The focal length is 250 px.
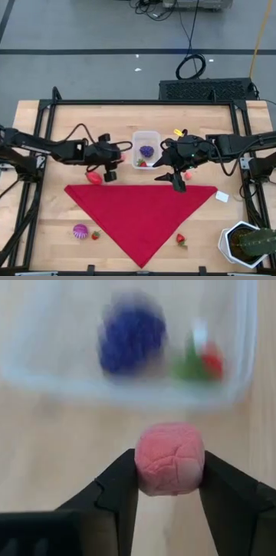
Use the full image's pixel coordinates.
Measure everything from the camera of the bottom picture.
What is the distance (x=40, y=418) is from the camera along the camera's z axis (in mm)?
225

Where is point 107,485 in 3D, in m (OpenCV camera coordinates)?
(-0.009, 0.020, 0.072)

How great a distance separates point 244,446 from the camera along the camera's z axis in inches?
6.84

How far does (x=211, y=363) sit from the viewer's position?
175mm

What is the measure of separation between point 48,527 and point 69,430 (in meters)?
0.183

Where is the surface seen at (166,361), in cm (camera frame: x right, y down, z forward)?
(2.5, -4.9, 21.7)

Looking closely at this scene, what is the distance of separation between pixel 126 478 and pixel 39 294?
299mm

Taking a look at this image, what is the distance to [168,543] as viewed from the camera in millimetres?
160

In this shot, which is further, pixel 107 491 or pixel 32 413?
pixel 32 413

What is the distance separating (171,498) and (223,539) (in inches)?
3.72

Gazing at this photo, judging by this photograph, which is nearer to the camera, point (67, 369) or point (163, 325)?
point (163, 325)

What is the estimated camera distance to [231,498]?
0.070 metres

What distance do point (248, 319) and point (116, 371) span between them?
13.0cm

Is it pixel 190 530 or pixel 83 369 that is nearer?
pixel 190 530

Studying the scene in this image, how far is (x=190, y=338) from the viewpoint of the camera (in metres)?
0.221

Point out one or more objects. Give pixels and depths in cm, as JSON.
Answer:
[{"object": "pink ball", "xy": [168, 458], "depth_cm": 8.5}]

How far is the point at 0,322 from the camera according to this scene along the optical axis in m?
0.293

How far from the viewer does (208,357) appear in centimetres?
17.6
